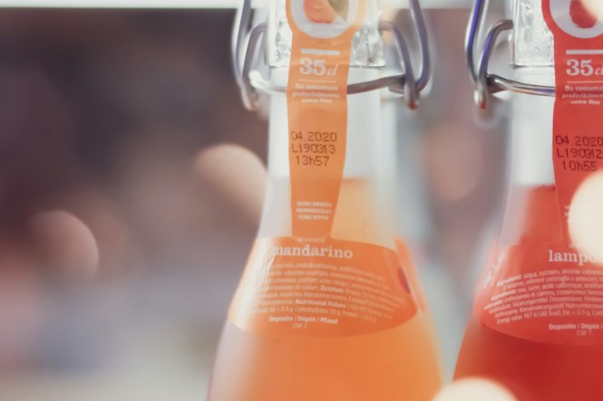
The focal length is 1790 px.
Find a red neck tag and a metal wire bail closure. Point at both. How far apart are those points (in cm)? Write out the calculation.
Red neck tag: at (579, 87), depth ≈ 47.9 cm
Metal wire bail closure: at (391, 81), depth ≈ 50.1 cm
Offset in the image plane ≈ 5.1 cm
Depth offset = 50.1 - 47.9 = 2.2 cm
Straight-line distance = √(offset in the image plane² + depth offset²) = √(5.1² + 2.2²) = 5.6 cm
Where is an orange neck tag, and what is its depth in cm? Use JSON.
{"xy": [320, 88], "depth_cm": 48.0}
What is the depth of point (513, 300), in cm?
48.9
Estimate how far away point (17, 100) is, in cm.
66.6
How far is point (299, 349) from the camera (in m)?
0.490
